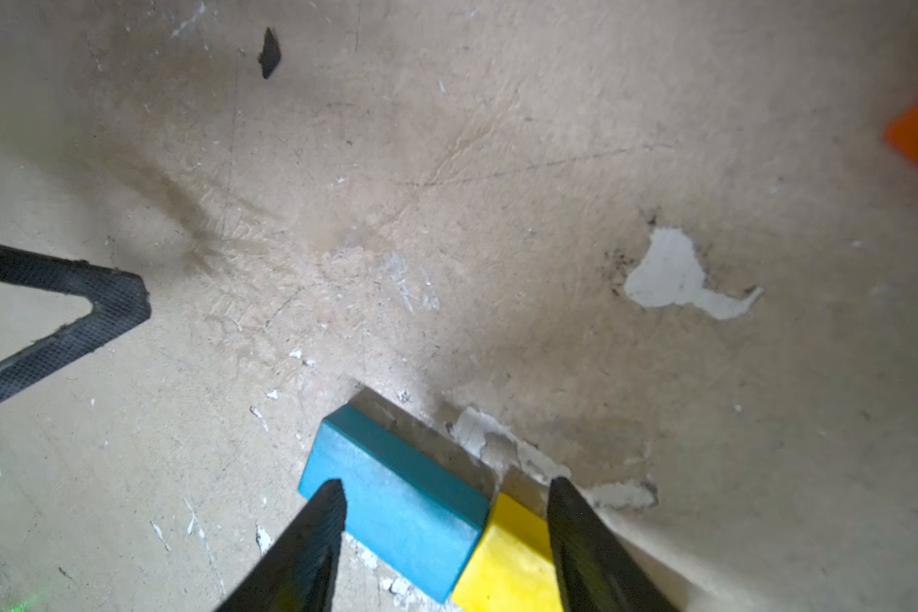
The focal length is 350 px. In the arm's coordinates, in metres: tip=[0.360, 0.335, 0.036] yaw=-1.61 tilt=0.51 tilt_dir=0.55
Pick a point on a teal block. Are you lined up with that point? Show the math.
Teal block: at (404, 506)
Where the gripper would land: (465, 458)
Error right in the image: about -0.016 m
Error up in the image: about -0.010 m
Image right, in the arm's axes = (cos(yaw), sin(yaw)) = (cos(-1.61), sin(-1.61)) = (-0.039, -0.999)
Image up, in the arm's axes = (-sin(yaw), cos(yaw)) = (0.999, -0.039)
Move = error right * image right + error up * image up = -0.016 * (-0.039, -0.999) + (-0.010) * (0.999, -0.039) = (-0.009, 0.016) m
New position = tip + move = (0.360, 0.335) + (-0.009, 0.016) = (0.351, 0.351) m
Length of the move = sqrt((-0.009)^2 + 0.016^2) = 0.018 m
Lined up (within 0.02 m)? 0.018 < 0.02, so yes
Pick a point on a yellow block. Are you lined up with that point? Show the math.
Yellow block: at (513, 561)
Where the gripper would land: (465, 458)
Error right in the image: about 0.018 m
Error up in the image: about -0.019 m
Image right, in the arm's axes = (cos(yaw), sin(yaw)) = (cos(-1.61), sin(-1.61)) = (-0.039, -0.999)
Image up, in the arm's axes = (-sin(yaw), cos(yaw)) = (0.999, -0.039)
Move = error right * image right + error up * image up = 0.018 * (-0.039, -0.999) + (-0.019) * (0.999, -0.039) = (-0.020, -0.017) m
New position = tip + move = (0.360, 0.335) + (-0.020, -0.017) = (0.340, 0.318) m
Length of the move = sqrt((-0.020)^2 + (-0.017)^2) = 0.026 m
Lined up (within 0.02 m)? 0.026 >= 0.02, so no
